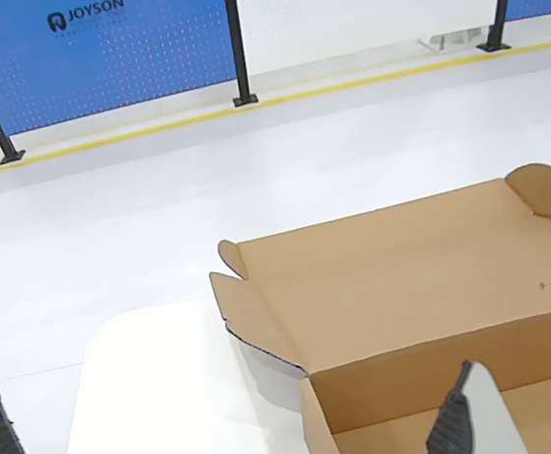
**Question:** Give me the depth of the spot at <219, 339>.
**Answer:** About 41.1 cm.

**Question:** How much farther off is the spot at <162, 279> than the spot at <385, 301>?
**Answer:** About 127.3 cm.

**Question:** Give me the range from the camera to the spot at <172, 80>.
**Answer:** About 289.5 cm.

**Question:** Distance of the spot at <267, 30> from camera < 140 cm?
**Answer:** No.

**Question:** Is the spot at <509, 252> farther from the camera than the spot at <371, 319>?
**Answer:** Yes.

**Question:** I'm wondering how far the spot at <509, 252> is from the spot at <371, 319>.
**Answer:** About 15.7 cm.

